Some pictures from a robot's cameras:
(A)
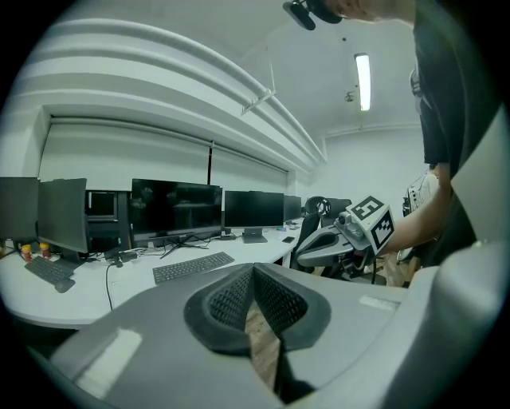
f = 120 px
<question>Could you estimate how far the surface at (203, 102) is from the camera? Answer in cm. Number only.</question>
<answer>89.4</answer>
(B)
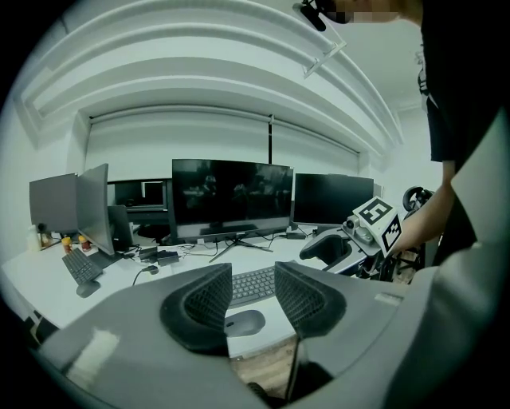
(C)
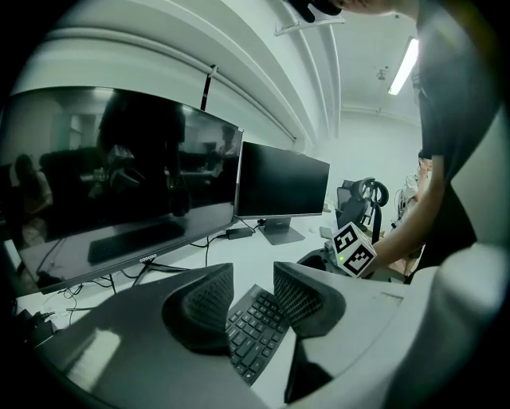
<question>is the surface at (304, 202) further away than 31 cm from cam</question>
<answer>yes</answer>
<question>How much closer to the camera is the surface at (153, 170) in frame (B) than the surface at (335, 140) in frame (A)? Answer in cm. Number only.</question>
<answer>186.7</answer>
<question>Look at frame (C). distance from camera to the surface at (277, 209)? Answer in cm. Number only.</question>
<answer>57.5</answer>
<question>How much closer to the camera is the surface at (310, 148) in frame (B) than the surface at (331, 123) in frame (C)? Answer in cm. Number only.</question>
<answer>27.1</answer>
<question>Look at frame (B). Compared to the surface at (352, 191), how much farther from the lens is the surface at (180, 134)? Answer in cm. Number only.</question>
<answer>15.4</answer>
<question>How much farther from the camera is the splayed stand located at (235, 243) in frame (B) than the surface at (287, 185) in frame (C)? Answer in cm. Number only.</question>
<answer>12.3</answer>
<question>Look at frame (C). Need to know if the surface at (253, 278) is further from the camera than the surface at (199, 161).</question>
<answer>yes</answer>
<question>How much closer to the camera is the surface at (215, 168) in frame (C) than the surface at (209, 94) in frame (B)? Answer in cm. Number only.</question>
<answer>34.8</answer>
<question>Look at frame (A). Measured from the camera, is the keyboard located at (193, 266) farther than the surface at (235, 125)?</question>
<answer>no</answer>
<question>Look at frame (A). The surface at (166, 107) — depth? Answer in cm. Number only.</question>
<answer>73.2</answer>
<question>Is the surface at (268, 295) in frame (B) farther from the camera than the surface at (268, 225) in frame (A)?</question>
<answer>no</answer>
